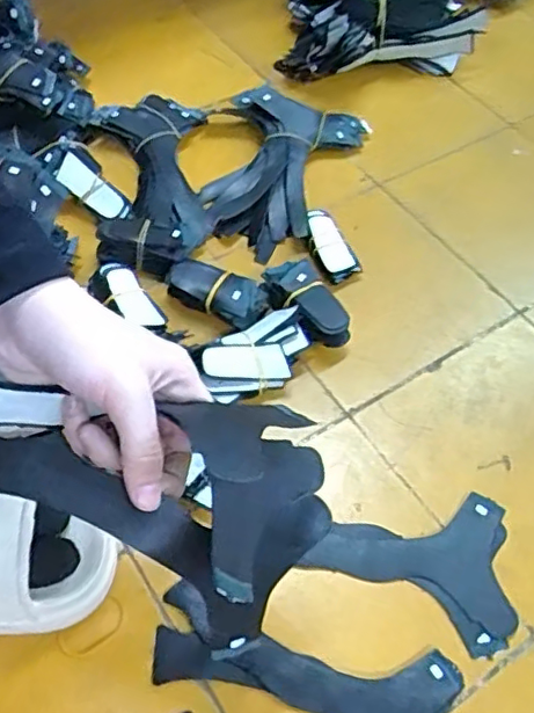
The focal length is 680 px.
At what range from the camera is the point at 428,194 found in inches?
27.38

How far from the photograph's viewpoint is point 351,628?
1.492 ft

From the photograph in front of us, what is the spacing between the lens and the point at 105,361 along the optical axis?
306mm

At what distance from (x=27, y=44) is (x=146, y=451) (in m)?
0.545

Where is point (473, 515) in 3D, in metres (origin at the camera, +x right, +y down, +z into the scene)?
(0.152, 0.117, 0.506)

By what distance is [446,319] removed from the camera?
23.60 inches

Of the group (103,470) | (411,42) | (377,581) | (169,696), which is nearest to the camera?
(103,470)

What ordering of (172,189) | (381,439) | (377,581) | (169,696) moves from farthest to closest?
(172,189)
(381,439)
(377,581)
(169,696)

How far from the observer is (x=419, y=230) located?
0.660m

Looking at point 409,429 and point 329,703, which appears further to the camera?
point 409,429

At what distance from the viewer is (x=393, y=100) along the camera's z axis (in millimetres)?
753

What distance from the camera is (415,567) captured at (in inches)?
19.02

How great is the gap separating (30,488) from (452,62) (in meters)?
0.686

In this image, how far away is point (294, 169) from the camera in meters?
0.664

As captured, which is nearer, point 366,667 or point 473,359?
point 366,667

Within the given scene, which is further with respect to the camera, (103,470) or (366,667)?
(366,667)

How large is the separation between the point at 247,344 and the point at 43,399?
236 mm

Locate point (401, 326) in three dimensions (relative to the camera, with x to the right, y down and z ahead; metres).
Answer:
(0.117, -0.026, 0.594)

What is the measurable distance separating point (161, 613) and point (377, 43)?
622mm

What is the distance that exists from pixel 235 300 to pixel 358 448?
15.7 cm

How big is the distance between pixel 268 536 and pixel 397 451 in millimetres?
215

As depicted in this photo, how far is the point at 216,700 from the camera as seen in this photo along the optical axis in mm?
427

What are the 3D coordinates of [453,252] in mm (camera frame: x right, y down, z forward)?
(176, -98, 644)
